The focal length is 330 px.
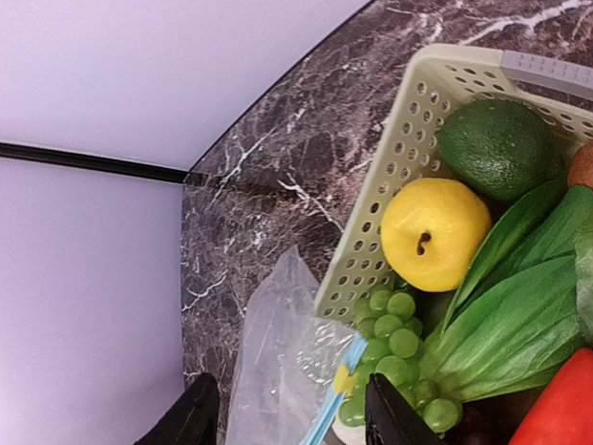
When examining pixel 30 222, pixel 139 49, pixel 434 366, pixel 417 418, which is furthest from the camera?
pixel 30 222

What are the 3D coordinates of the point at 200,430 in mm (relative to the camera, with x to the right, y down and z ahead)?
(-25, 55, 72)

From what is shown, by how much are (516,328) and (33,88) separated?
756 millimetres

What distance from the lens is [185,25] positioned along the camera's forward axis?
393mm

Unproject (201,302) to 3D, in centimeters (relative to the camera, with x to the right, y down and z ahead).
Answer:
(-19.6, 16.6, 64.8)

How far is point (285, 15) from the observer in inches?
15.50

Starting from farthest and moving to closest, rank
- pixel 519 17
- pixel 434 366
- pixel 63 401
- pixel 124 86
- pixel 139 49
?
pixel 63 401, pixel 124 86, pixel 139 49, pixel 519 17, pixel 434 366

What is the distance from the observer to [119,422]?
2.047 feet

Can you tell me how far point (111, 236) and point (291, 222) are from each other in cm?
57.4

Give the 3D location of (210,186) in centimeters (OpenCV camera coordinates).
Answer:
(-18.2, -7.6, 67.6)

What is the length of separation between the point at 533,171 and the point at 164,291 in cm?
83.1

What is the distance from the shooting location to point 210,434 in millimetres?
82

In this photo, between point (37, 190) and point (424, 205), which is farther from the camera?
point (37, 190)

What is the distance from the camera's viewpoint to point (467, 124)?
17.5cm

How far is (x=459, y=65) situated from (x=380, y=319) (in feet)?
0.55

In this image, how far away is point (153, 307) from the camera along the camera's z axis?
0.77m

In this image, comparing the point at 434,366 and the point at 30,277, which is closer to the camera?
the point at 434,366

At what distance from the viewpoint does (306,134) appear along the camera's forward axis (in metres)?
0.42

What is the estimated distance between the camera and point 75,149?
27.43 inches

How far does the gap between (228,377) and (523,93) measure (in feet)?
1.88

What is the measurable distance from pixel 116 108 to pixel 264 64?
0.32 m

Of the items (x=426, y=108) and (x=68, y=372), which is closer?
(x=426, y=108)

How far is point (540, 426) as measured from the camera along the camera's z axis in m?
0.10
